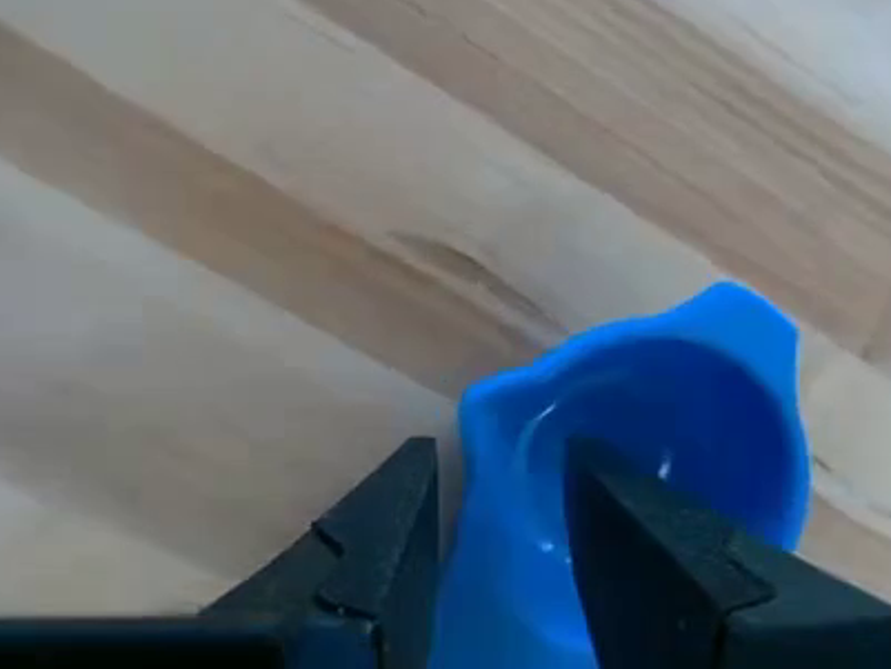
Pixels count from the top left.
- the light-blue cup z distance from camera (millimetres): 117
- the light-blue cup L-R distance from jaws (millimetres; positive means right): 27
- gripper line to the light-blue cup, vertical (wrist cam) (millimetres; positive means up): 8
